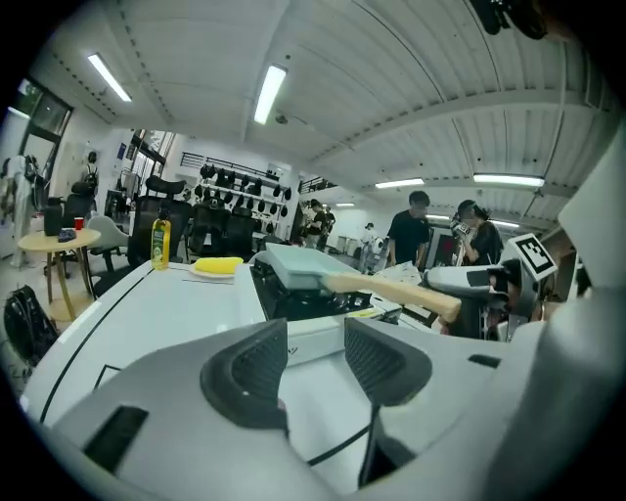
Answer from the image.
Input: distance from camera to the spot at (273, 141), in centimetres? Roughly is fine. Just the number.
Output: 300
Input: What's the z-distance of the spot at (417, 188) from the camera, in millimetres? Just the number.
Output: 3191
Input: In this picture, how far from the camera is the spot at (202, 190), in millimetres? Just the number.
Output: 2253
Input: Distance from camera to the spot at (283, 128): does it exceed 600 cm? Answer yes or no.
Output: no
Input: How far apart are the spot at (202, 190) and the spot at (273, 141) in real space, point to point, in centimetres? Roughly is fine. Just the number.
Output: 196
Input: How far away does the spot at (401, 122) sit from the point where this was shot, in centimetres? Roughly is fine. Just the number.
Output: 150
